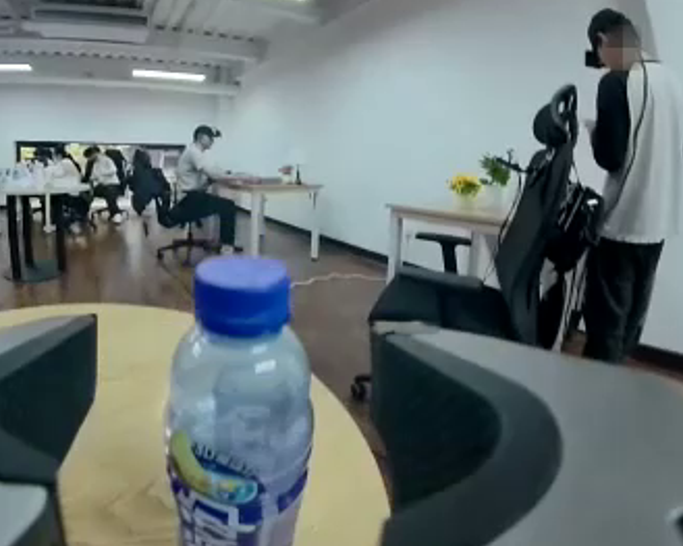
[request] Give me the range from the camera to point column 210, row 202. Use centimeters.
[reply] About 252.1 centimeters.
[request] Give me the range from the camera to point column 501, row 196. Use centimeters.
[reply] About 173.0 centimeters.
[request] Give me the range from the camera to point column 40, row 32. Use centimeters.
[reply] About 162.3 centimeters.
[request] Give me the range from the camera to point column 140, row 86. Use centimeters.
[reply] About 350.3 centimeters.
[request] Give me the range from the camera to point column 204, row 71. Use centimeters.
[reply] About 405.1 centimeters.
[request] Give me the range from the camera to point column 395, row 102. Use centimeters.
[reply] About 248.9 centimeters.
